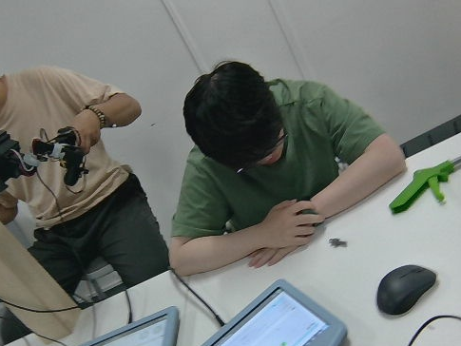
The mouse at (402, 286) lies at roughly 72 cm from the camera.
